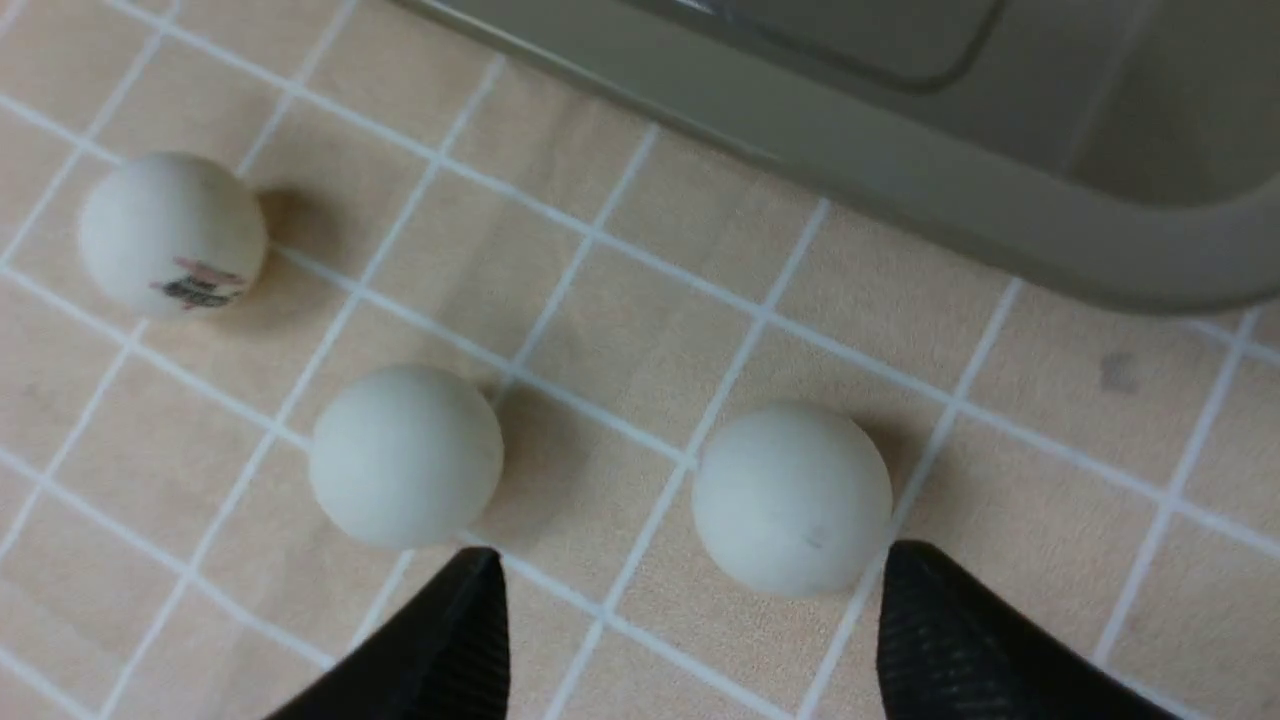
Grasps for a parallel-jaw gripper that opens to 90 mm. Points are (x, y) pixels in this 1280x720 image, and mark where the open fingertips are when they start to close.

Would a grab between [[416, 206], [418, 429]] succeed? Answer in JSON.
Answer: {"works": false, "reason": "finger_hits_object"}

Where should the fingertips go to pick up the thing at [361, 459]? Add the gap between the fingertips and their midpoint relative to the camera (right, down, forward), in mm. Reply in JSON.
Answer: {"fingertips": [[382, 596], [484, 340]], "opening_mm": 62, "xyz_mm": [-52, 20, 209]}

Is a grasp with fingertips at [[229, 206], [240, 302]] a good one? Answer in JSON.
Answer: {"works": false, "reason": "too_narrow"}

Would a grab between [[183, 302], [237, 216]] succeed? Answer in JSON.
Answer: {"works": false, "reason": "too_narrow"}

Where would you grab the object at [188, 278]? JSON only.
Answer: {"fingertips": [[138, 366], [280, 155]]}

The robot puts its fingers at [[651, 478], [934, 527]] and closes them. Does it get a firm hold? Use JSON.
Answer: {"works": true}

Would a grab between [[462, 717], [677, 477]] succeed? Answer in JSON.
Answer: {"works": false, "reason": "finger_hits_object"}

